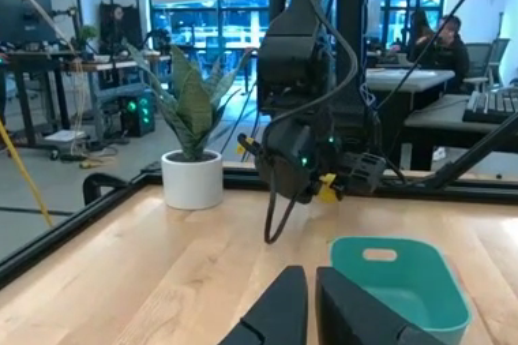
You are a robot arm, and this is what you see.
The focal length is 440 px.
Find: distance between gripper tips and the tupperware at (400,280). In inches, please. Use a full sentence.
The Euclidean distance from the gripper fingertips to the tupperware at (400,280) is 14.6 inches.
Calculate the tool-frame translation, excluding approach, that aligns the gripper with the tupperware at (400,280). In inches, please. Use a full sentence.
The in-plane displacement from the gripper axis to the tupperware at (400,280) amounts to 4.7 inches right and 6.5 inches down.
